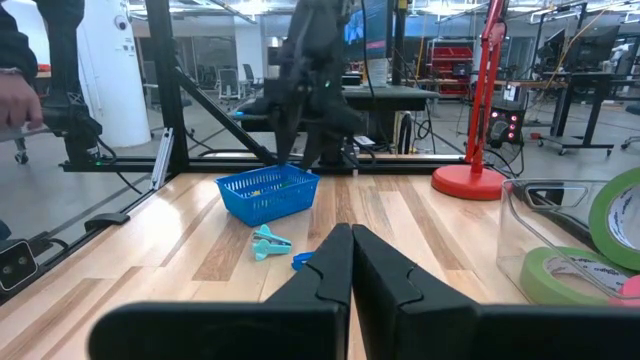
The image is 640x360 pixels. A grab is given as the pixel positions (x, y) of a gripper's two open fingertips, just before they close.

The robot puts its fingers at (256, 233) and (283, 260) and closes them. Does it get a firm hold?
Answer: Yes

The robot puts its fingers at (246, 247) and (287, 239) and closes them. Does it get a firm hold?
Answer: Yes

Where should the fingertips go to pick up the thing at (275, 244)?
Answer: [[242, 258], [300, 244]]

